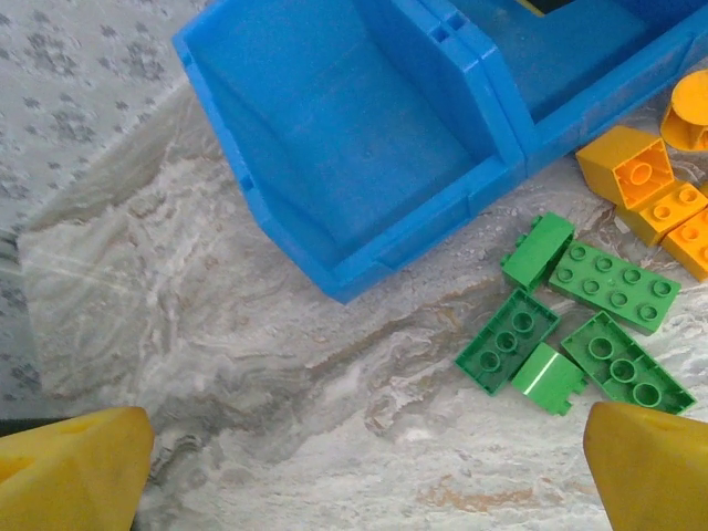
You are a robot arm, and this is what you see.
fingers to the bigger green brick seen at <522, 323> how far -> 211mm.
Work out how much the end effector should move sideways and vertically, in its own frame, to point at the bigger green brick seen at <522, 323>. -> Right by 101mm and down by 81mm.
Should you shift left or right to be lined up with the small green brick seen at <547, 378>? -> Right.
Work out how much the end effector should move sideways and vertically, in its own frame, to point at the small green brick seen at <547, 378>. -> Right by 106mm and down by 96mm.
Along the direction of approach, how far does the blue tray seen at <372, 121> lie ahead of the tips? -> 328mm.
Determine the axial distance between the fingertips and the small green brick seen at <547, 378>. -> 131mm.
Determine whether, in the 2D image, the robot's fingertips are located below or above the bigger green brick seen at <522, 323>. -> Below.
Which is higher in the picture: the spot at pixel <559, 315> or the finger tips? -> The spot at pixel <559, 315>.
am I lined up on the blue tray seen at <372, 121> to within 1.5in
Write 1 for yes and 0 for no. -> 1
